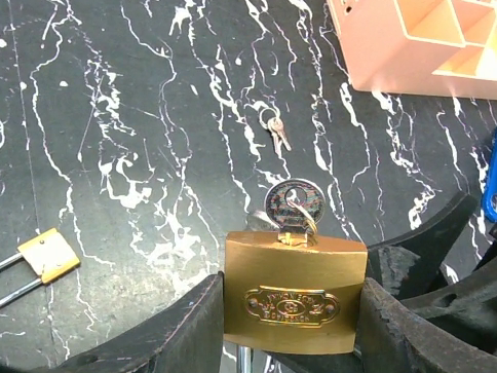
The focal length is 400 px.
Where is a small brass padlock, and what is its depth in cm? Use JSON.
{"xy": [294, 281], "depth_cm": 13.2}
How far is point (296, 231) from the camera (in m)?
0.139
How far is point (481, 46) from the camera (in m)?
0.467
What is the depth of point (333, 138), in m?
0.414
